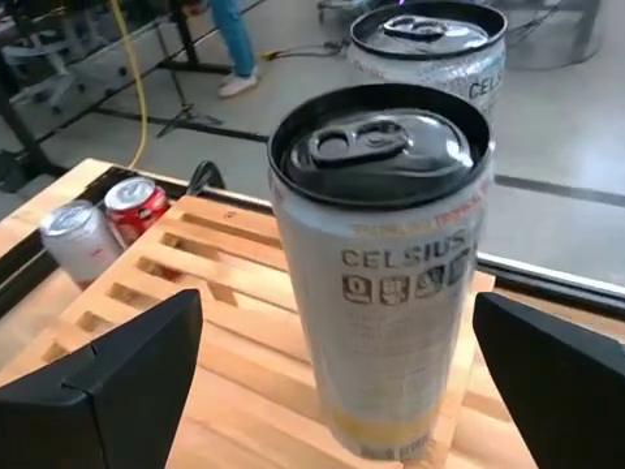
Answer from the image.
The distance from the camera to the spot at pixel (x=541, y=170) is 191.7 centimeters.
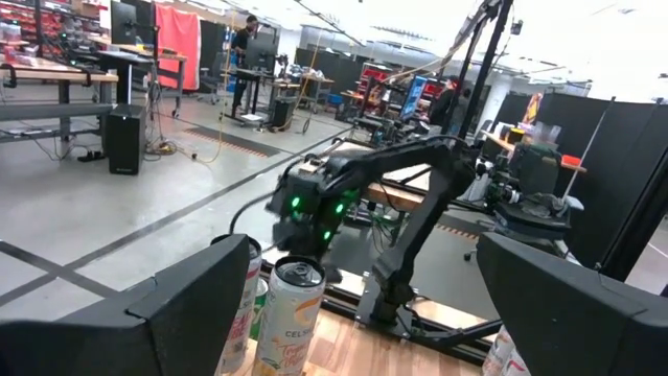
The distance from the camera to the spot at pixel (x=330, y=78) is 556.7 centimeters.
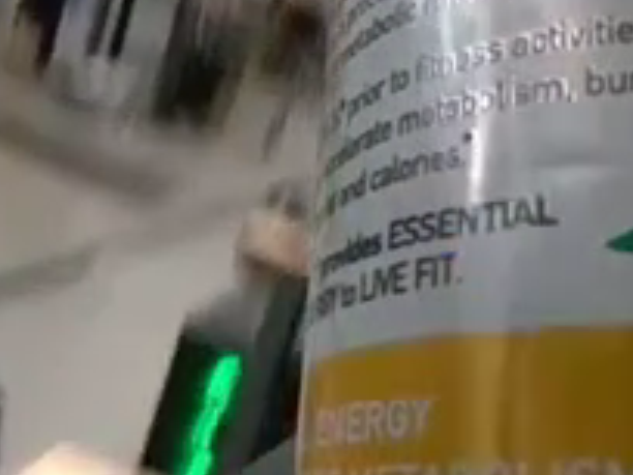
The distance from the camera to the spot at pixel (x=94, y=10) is 506.0 centimeters.
